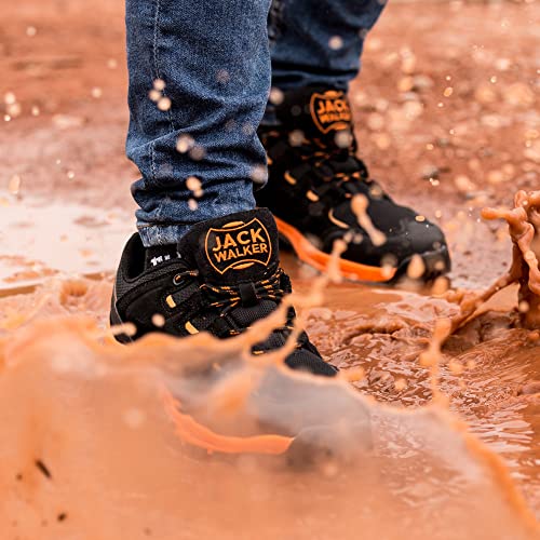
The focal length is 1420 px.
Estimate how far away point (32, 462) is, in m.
1.12
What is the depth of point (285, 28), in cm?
178.0
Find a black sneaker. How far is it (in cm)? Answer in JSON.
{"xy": [212, 286], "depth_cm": 128.7}
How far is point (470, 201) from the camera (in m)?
2.08
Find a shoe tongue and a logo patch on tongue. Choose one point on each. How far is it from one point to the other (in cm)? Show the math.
Shoe tongue: at (232, 247), depth ~ 128.4 cm
Logo patch on tongue: at (238, 246), depth ~ 128.6 cm
Difference in the image plane ~ 0.5 cm
Depth difference = 128.6 - 128.4 = 0.2 cm
Distance = sqrt(difference in the image plane**2 + depth difference**2) = sqrt(0.5**2 + 0.2**2) = 0.5 cm
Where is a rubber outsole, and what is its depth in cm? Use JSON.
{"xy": [356, 268], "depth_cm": 171.5}
